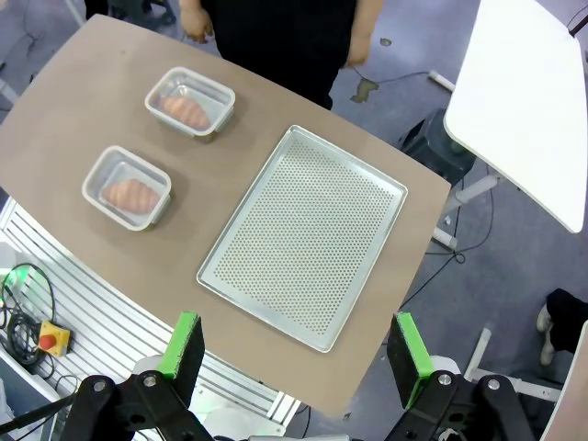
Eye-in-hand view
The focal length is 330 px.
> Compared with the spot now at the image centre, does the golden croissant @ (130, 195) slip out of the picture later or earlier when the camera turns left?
Later
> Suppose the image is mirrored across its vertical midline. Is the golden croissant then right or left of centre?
Right
